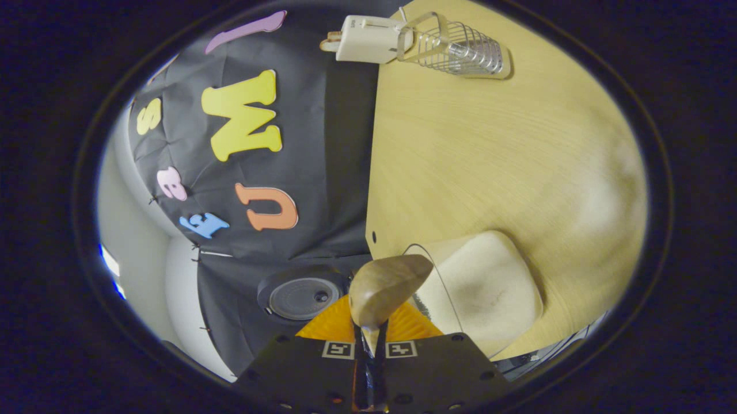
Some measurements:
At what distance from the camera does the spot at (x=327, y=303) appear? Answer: 0.482 metres
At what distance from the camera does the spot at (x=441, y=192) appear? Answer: 0.343 metres
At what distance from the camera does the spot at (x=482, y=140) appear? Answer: 0.215 metres
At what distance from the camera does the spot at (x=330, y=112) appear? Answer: 0.523 metres
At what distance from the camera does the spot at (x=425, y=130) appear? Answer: 0.344 metres
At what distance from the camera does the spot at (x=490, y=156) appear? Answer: 0.212 metres
